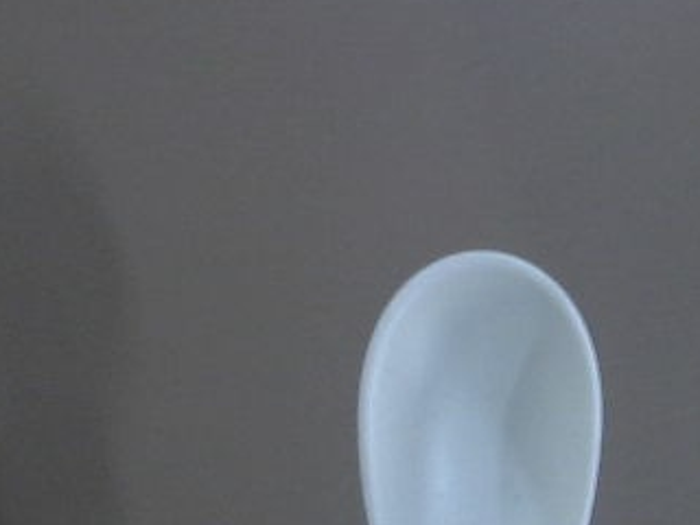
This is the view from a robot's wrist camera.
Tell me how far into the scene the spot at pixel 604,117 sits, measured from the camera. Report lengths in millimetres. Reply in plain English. The spot at pixel 604,117 is at a depth of 281 millimetres.
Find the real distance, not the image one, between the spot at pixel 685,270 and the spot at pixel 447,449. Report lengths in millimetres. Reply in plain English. The segment joining the spot at pixel 685,270 and the spot at pixel 447,449 has a length of 133 millimetres.
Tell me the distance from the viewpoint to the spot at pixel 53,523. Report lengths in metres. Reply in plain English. The spot at pixel 53,523 appears at a camera distance of 0.240 metres.
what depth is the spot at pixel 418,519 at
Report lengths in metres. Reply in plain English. From the viewpoint of this photo, the spot at pixel 418,519 is 0.166 metres away.
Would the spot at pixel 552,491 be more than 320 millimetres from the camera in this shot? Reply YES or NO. NO
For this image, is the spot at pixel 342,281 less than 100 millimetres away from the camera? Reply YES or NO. NO
